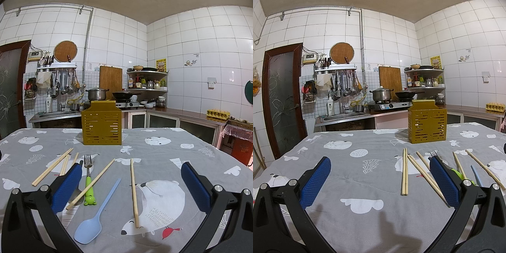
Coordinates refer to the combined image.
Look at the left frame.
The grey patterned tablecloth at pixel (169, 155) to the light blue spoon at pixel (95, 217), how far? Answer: 29.1 centimetres
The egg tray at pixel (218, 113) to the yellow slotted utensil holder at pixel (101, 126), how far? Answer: 138.4 centimetres
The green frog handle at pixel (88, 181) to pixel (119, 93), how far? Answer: 152.4 centimetres
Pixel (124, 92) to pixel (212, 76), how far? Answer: 133.6 centimetres
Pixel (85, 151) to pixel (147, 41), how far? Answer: 272.8 centimetres
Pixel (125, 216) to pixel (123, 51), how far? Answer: 233.3 centimetres
